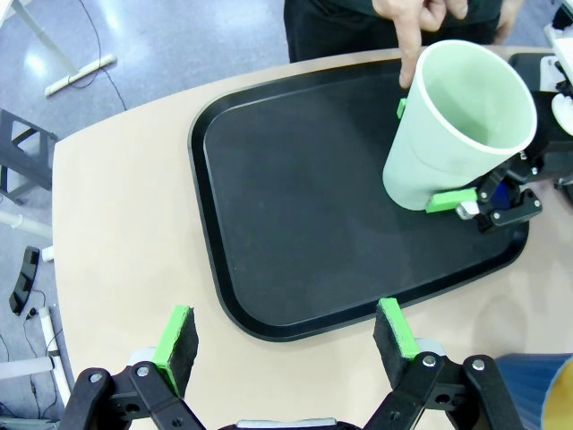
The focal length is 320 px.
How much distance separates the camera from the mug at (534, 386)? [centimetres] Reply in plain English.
The camera sees the mug at (534, 386) at a depth of 18.0 centimeters.

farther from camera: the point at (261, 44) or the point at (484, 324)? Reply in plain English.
Of the point at (261, 44) and the point at (484, 324), the more remote from the camera is the point at (261, 44).

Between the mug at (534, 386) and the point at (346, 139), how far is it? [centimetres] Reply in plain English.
The point at (346, 139) and the mug at (534, 386) sit about 29.9 centimeters from each other.

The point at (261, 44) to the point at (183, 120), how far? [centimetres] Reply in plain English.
As the crow flies, the point at (261, 44) to the point at (183, 120) is 129.9 centimeters.

